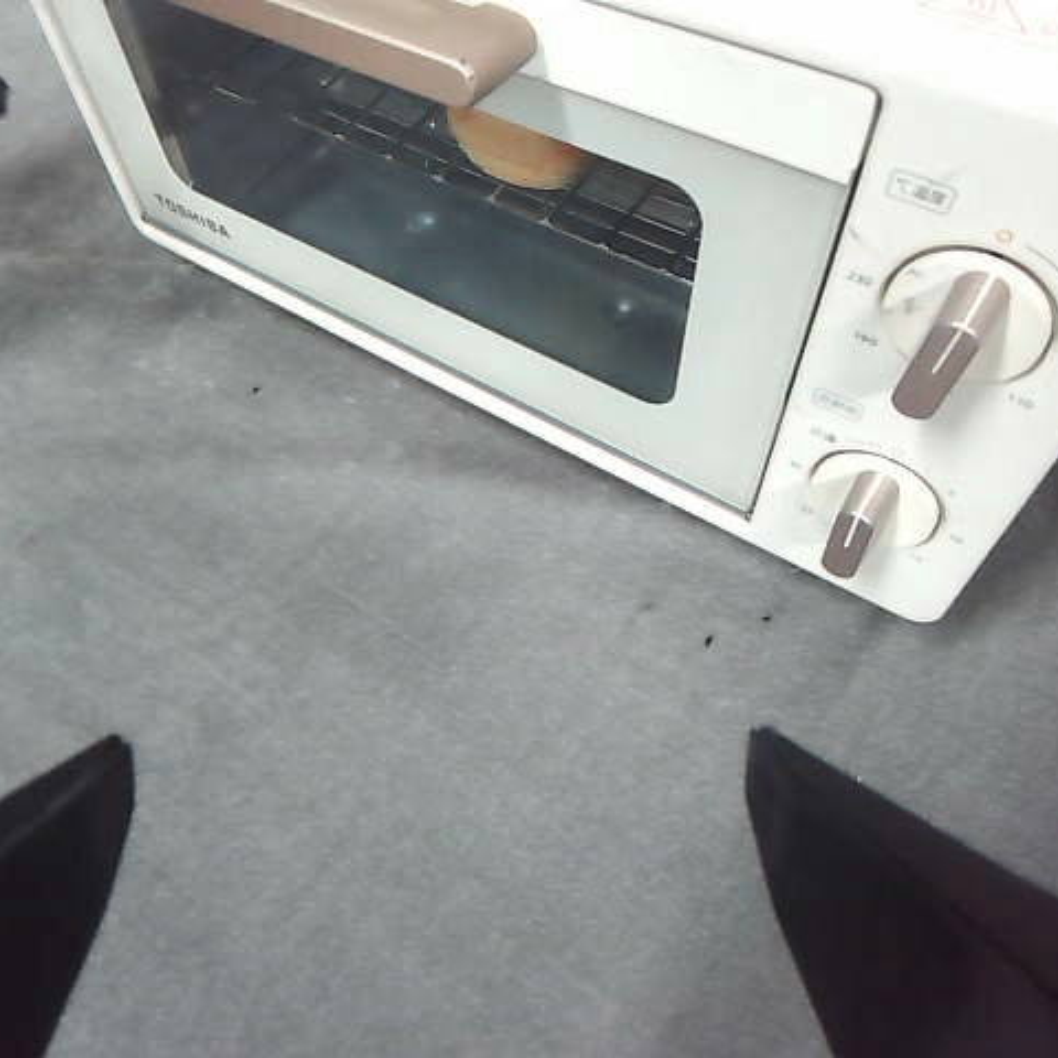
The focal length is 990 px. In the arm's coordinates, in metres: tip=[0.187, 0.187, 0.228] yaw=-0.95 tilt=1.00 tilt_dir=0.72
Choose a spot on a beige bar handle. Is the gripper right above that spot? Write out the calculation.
Beige bar handle: at (444, 49)
Going straight down, the gripper lands at: (545, 1043)
Error right in the image ≈ -0.001 m
Error up in the image ≈ 0.176 m
Image right, in the arm's axes = (cos(yaw), sin(yaw)) = (cos(-0.95), sin(-0.95)) = (0.582, -0.813)
Image up, in the arm's axes = (-sin(yaw), cos(yaw)) = (0.813, 0.582)
Move = error right · image right + error up · image up = -0.001 · (0.582, -0.813) + 0.176 · (0.813, 0.582) = (0.143, 0.103) m
New position = tip + move = (0.187, 0.187) + (0.143, 0.103) = (0.330, 0.290) m
Length of the move = √(0.143² + 0.103²) = 0.176 m
Lined up (within 0.02 m)? 0.176 ≥ 0.02, so no
